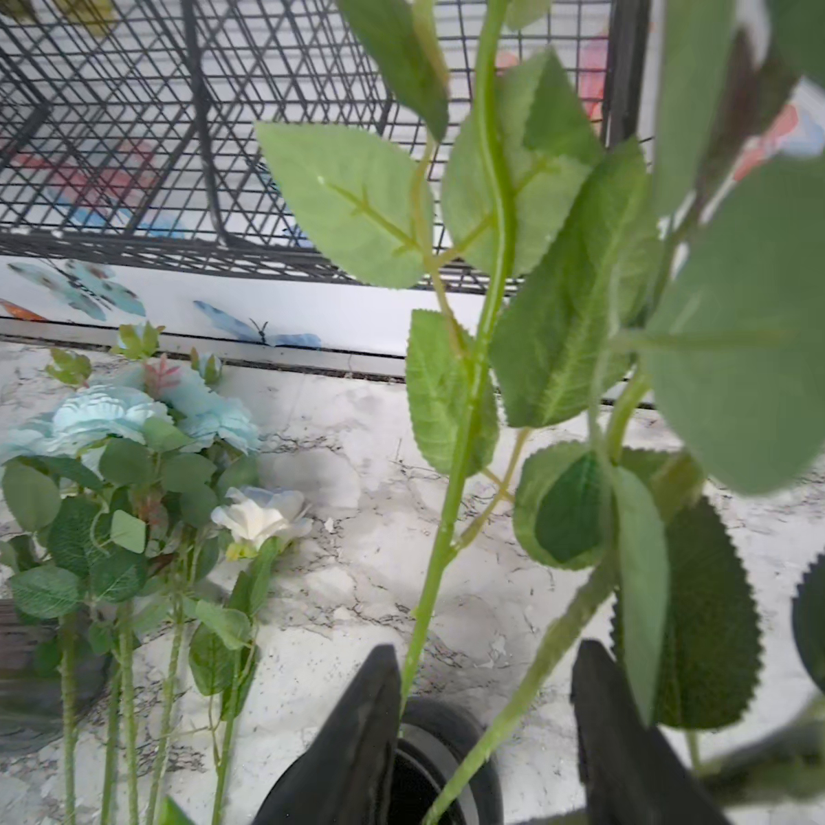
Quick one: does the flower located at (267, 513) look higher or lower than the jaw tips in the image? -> In the image, the flower located at (267, 513) appears higher than the jaw tips.
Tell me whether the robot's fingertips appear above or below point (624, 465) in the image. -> In the image, the robot's fingertips are below point (624, 465).
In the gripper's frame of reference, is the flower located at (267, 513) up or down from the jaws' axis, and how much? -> In the gripper's own frame, the vertical correction needed to align with the flower located at (267, 513) is 15.0 centimeters down.
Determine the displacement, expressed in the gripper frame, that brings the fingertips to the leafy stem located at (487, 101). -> Go 0.1 centimeters to the right, 9.8 centimeters up and 4.2 centimeters forward.
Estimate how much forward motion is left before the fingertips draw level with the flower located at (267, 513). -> I'd say 23.7 centimeters.
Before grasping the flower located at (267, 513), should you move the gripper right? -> no
